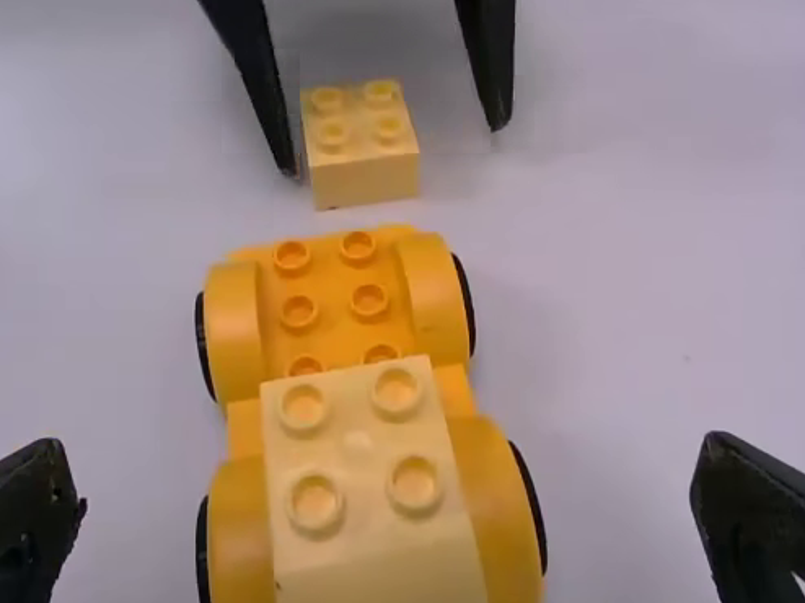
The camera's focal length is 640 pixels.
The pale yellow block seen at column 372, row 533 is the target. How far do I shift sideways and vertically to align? Left 2 mm, down 11 mm
